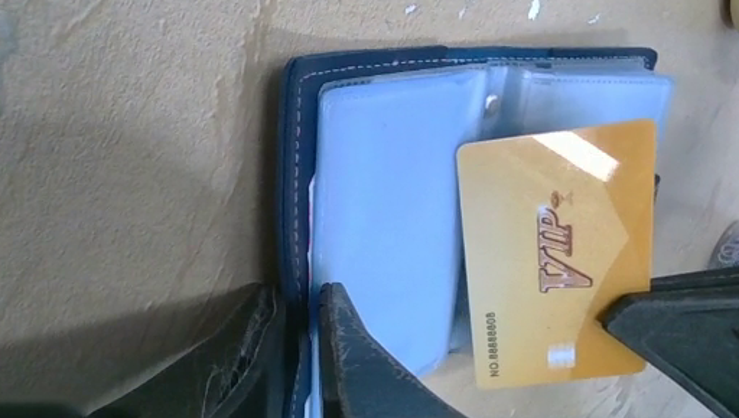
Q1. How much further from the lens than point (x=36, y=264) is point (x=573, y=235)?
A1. Approx. 2.9 inches

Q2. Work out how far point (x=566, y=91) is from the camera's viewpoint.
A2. Approx. 7.3 inches

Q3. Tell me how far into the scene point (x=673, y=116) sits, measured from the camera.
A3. Approx. 11.3 inches

